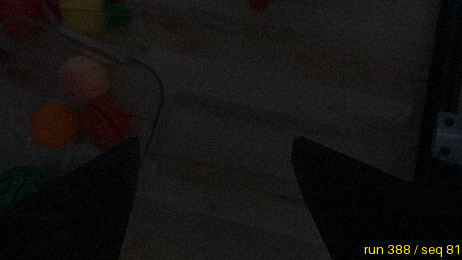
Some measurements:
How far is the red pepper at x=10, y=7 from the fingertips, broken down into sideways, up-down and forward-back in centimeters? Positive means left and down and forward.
[22.7, -4.1, 25.0]

